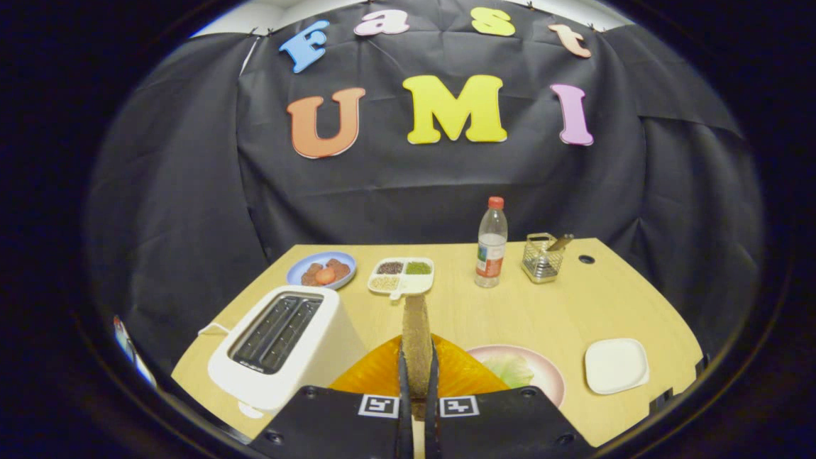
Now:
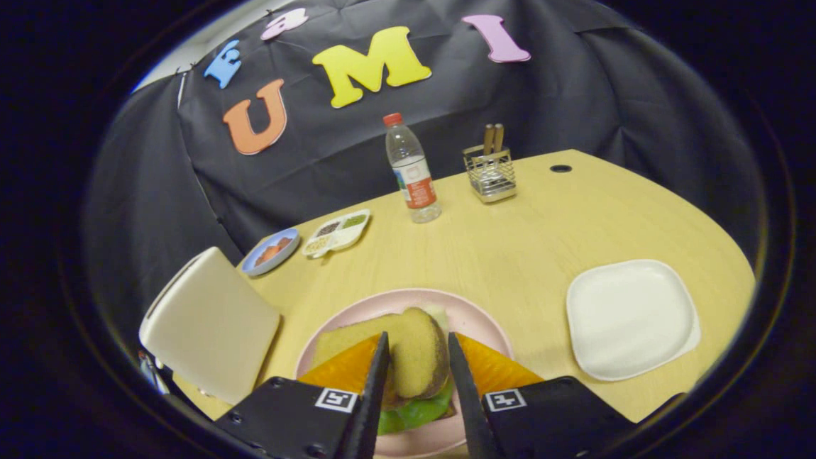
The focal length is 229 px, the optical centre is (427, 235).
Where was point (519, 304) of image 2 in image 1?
[558, 358]
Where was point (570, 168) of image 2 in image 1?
[593, 260]
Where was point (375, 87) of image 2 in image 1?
[454, 136]
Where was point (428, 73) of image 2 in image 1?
[504, 137]
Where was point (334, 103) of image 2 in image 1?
[410, 137]
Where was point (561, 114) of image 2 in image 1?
[595, 200]
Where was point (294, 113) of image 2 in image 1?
[367, 131]
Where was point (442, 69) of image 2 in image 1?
[517, 136]
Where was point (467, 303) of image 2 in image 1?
[538, 358]
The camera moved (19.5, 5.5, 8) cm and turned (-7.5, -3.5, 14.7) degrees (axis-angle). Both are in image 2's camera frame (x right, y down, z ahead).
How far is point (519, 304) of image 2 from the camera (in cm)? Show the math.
Match in image 1: (558, 358)
Lens distortion: too large to triangulate
Estimated depth ≈ 21.3 cm
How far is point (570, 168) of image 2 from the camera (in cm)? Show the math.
Match in image 1: (593, 260)
Lens distortion: too large to triangulate
Estimated depth ≈ 51.2 cm
